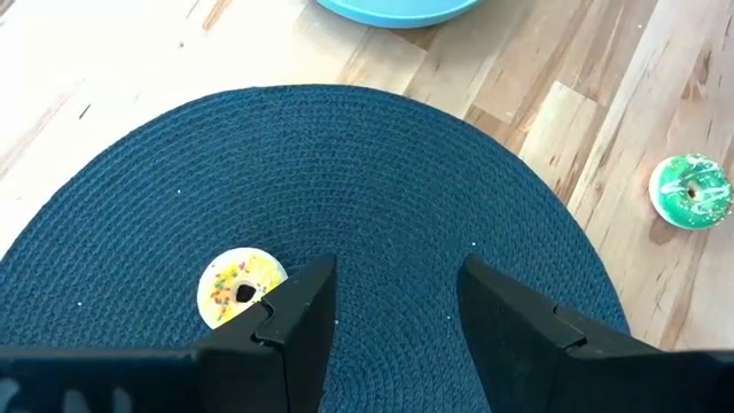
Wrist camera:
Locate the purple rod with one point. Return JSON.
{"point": null}
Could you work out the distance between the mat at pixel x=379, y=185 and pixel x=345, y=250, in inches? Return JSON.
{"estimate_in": 1.8}
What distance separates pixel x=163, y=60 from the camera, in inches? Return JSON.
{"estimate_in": 9.6}
